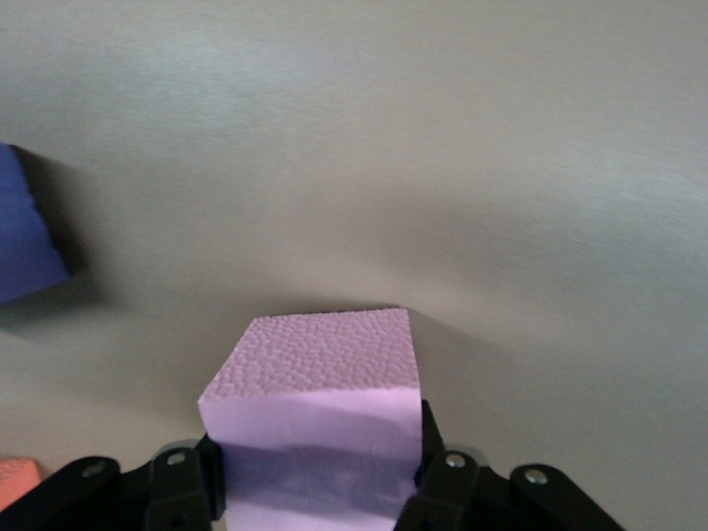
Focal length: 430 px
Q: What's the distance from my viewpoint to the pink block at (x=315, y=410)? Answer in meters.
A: 0.115 meters
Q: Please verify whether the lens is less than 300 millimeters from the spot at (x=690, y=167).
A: Yes
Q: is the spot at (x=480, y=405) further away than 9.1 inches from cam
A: No
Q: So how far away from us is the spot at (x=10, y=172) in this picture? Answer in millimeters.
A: 165 millimeters
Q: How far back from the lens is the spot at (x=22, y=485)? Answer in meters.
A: 0.201 meters
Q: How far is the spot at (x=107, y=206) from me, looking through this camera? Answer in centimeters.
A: 17.2 centimeters
